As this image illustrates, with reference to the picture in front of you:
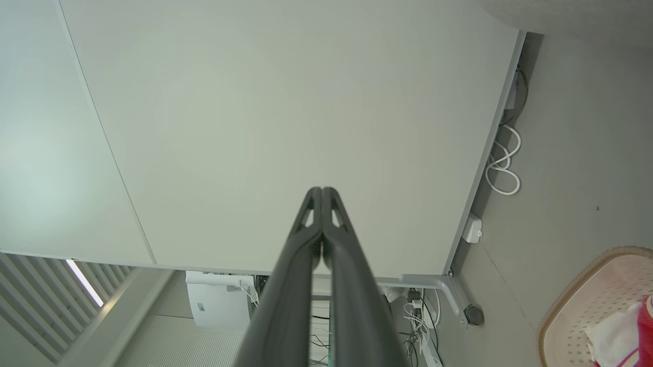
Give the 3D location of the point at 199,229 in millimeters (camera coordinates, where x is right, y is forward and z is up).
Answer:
(-463, 926, -178)

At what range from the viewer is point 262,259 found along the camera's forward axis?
985mm

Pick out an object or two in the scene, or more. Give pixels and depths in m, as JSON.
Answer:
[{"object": "caster", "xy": [474, 315], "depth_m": 0.835}]

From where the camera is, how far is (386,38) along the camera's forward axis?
0.603 metres

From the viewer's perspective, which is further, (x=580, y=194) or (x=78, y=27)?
(x=78, y=27)

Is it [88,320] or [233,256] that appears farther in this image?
[88,320]

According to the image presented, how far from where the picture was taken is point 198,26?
1.981 feet

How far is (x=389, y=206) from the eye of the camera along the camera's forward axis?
840 millimetres

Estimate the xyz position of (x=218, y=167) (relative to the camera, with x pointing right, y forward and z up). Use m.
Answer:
(-0.337, 0.795, 0.046)

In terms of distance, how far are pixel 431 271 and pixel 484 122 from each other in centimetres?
60.5

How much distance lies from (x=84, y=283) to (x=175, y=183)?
2.986 m

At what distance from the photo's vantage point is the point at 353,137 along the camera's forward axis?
729 mm

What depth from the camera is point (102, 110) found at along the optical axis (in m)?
0.716

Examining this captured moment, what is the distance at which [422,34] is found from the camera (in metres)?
0.596

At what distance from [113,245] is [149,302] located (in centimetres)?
241.7

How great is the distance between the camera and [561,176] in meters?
0.552

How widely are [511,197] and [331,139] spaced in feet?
1.815
